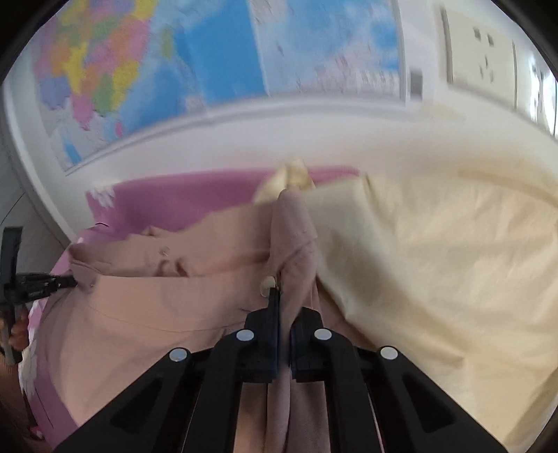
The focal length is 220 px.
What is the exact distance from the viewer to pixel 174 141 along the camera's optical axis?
24.6 centimetres

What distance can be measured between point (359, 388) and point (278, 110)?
22.2 centimetres

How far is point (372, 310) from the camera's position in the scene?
0.101m

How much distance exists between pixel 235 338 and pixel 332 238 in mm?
78

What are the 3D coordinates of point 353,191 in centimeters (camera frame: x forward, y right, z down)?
(13.6, 4.9, -3.3)

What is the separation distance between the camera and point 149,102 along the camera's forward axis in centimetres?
20.6

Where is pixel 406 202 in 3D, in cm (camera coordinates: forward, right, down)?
(12.0, 8.2, -2.4)

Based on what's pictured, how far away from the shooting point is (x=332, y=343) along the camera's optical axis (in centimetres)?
7.1

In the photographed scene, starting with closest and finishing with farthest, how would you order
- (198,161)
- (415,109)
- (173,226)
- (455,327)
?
(455,327) → (415,109) → (198,161) → (173,226)

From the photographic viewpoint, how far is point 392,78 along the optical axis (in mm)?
125

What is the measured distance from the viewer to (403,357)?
6.0cm

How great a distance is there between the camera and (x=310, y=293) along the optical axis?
108mm

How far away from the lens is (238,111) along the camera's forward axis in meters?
0.197

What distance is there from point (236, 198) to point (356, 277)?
177mm

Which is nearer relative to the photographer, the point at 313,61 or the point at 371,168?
the point at 313,61

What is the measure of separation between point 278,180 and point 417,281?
109mm

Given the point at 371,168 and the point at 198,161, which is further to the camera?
the point at 198,161
